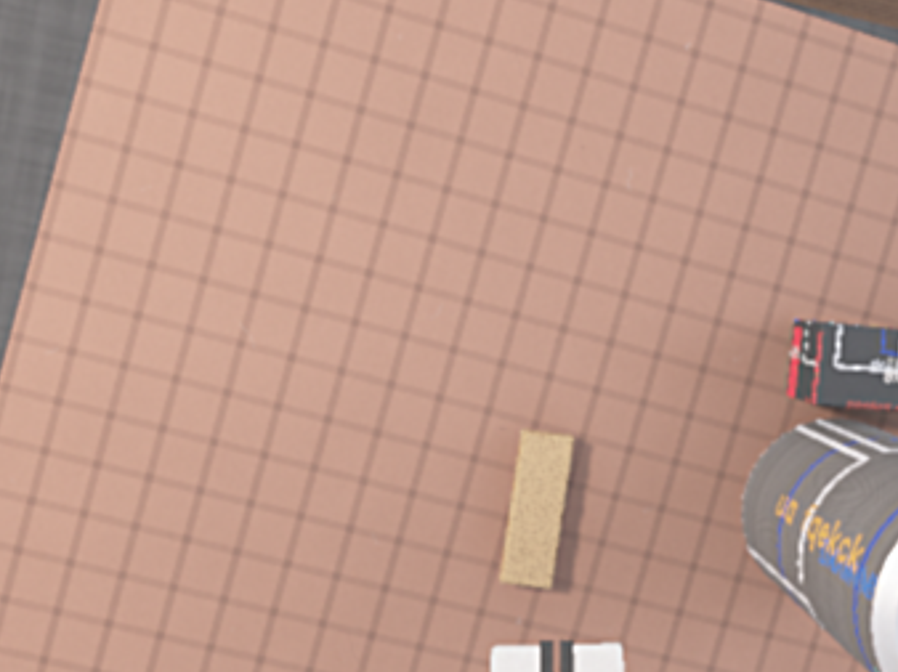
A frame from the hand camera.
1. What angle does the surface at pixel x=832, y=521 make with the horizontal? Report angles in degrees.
90 degrees.
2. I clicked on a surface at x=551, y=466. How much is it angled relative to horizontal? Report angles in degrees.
0 degrees.
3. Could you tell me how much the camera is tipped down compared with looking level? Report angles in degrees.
85 degrees.
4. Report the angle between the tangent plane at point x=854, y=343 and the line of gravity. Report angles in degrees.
89 degrees.
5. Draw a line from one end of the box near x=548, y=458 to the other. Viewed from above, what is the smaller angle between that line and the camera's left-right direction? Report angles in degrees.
82 degrees.
